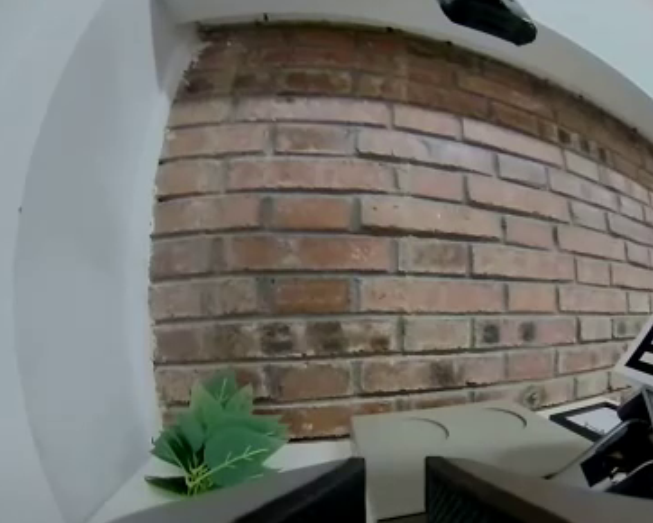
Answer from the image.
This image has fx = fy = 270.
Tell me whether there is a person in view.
No, there is no person in view.

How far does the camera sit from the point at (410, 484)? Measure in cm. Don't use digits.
Sixteen centimetres

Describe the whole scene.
A reddish-brown brick wall fills most of the view, with a smooth white wall on the left. Along the bottom are a sprig of green leaves, a pale flat-topped object with curved marks, and two dark gripper fingers. Some black-and-white items sit at the right edge, and a dark object hangs into view at the top.

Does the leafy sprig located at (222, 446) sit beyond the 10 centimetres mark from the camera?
Yes

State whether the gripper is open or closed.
The gripper is open, with a gap between its two dark fingers.

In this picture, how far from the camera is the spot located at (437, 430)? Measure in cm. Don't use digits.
Twenty-four centimetres

